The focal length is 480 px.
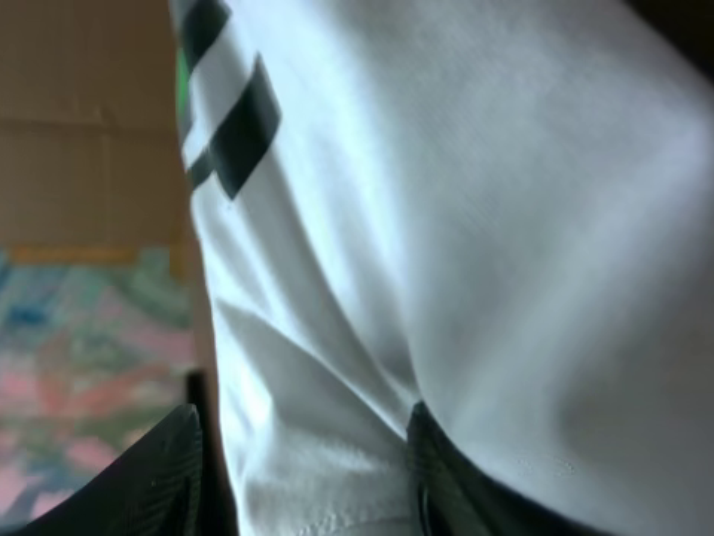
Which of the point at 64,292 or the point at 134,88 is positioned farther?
the point at 64,292

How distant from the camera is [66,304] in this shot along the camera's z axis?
84.5cm

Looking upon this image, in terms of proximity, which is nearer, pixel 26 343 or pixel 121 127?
pixel 121 127

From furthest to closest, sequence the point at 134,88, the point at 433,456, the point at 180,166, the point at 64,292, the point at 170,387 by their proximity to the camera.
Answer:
the point at 170,387 → the point at 64,292 → the point at 180,166 → the point at 134,88 → the point at 433,456

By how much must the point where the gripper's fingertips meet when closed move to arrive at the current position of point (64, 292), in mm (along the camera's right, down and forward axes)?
(-524, 11, 735)

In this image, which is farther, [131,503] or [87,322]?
[87,322]

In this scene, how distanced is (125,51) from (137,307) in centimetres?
47.3

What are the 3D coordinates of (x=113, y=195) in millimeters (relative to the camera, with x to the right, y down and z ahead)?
(-400, -119, 755)

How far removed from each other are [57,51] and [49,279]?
0.394m

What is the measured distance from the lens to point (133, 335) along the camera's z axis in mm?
939

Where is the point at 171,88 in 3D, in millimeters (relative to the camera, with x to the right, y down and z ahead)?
(-276, -267, 692)

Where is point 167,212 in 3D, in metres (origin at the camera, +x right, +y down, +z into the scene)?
(-0.328, -0.096, 0.804)

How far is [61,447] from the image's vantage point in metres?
1.059

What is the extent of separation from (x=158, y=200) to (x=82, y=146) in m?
0.142

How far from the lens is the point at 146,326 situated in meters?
0.937

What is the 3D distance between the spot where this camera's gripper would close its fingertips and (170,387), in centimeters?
107.8

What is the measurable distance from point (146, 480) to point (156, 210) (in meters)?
0.808

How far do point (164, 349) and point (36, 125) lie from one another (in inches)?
20.01

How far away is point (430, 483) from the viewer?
0.279 feet

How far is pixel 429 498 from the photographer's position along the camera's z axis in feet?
0.283

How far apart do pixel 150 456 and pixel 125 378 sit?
1.066 meters

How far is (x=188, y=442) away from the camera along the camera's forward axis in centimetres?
8.1

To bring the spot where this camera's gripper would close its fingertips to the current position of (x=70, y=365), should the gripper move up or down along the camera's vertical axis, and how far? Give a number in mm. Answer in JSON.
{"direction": "down", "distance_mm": 166}

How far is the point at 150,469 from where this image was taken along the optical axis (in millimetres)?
65

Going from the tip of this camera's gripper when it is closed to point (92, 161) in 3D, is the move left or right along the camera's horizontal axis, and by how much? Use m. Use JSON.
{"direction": "left", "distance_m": 0.402}

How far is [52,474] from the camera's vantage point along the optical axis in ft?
3.623

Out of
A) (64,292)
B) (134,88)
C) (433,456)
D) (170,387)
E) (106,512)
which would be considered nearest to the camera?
(106,512)
